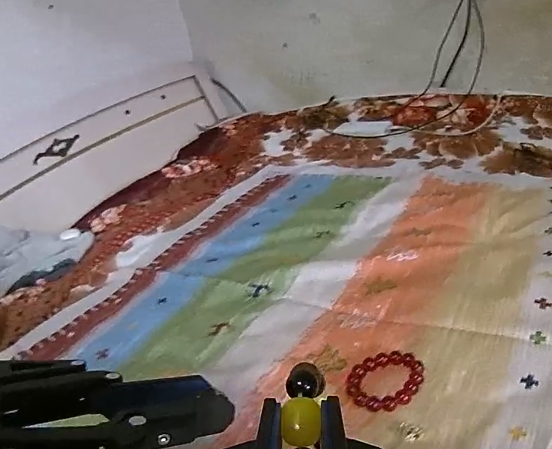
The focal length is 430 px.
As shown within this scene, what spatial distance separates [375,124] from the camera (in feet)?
3.529

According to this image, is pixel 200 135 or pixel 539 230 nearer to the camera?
pixel 539 230

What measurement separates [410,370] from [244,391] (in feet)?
0.512

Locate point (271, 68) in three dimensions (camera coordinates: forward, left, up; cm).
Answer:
(132.8, 2.1, 50.5)

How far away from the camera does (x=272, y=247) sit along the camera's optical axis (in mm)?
651

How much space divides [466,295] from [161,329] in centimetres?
36.7

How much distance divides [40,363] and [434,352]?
0.333m

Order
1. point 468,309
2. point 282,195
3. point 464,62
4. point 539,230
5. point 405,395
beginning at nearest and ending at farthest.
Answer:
point 405,395, point 468,309, point 539,230, point 282,195, point 464,62

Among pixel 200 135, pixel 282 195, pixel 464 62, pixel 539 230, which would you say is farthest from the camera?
pixel 200 135

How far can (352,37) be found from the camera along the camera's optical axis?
113.4cm

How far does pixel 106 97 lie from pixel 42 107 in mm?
203

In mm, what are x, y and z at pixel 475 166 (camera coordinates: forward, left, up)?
(782, -385, 127)

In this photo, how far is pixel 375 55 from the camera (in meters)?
1.125

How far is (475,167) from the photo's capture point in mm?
774

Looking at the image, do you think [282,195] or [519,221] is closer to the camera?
[519,221]

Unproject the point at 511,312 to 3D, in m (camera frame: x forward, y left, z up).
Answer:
(0.388, -0.241, -0.082)

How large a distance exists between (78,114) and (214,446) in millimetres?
1051

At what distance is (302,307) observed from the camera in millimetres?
491

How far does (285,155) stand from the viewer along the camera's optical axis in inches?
42.70

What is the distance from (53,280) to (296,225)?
0.454m

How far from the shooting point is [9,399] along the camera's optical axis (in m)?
0.153

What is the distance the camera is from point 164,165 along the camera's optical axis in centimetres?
126.3
